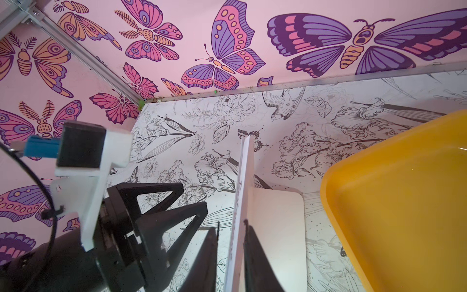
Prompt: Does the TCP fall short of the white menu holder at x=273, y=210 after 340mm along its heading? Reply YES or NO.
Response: NO

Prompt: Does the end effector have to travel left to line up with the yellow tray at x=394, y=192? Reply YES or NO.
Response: NO

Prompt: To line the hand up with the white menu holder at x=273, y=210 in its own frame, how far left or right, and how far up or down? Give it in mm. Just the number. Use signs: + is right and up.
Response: [81, -155]

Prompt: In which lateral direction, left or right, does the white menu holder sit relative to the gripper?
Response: right

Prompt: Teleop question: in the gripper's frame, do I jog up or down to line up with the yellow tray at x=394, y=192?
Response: down

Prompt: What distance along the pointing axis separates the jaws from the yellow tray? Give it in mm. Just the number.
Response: 137

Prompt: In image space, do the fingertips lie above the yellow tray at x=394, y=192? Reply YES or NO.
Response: NO

